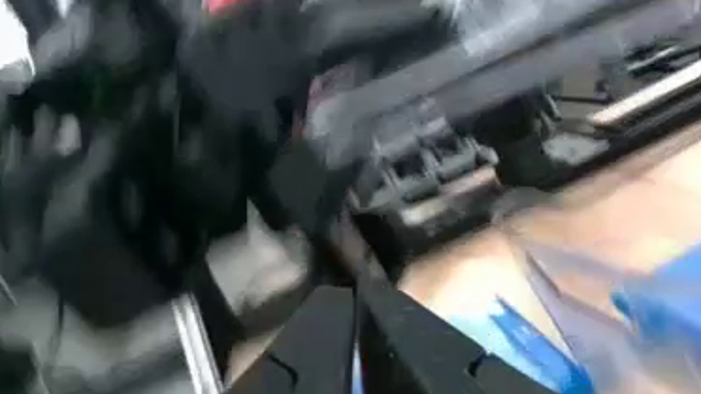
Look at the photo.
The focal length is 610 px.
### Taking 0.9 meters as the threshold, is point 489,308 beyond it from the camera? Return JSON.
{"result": false}

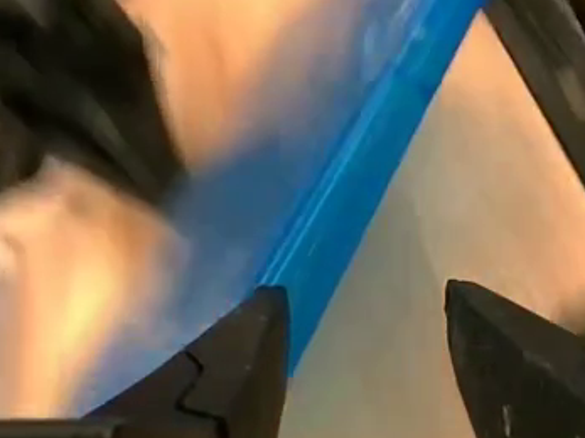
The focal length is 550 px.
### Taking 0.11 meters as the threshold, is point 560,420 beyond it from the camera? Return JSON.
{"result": false}

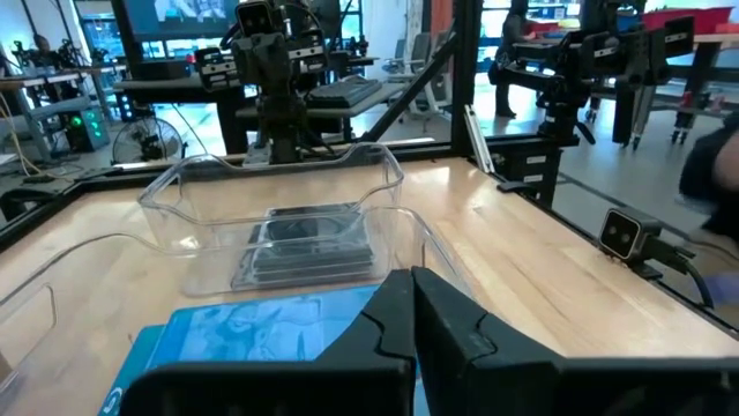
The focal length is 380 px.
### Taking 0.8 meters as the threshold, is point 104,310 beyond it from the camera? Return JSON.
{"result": false}

